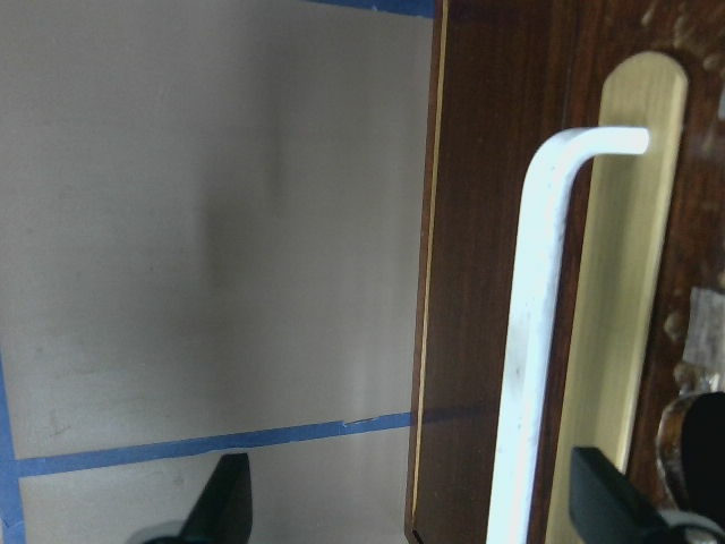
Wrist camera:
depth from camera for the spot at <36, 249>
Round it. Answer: 0.25 m
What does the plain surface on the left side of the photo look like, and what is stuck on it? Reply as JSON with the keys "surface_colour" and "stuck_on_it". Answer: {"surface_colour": "grey", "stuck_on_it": "strips of blue tape"}
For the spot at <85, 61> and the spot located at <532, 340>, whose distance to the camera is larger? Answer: the spot at <85, 61>
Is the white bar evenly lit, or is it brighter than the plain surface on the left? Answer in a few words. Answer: Brighter than the surface
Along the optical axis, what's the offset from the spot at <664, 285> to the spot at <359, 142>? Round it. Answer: 0.13 m
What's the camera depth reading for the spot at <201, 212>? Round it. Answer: 0.27 m
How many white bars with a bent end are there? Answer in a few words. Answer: Just one
